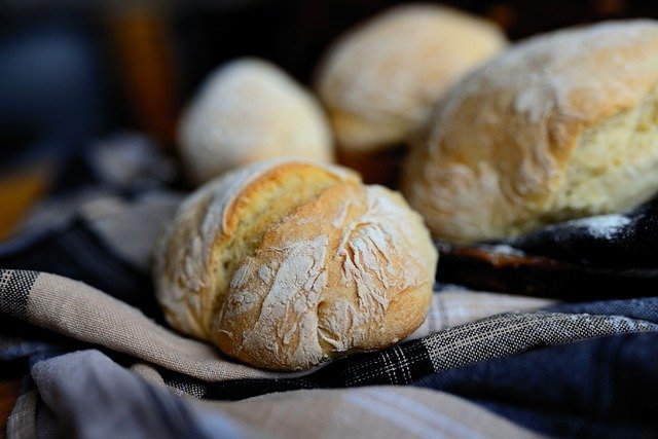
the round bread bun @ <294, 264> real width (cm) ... 9.5
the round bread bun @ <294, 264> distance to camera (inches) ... 11.6
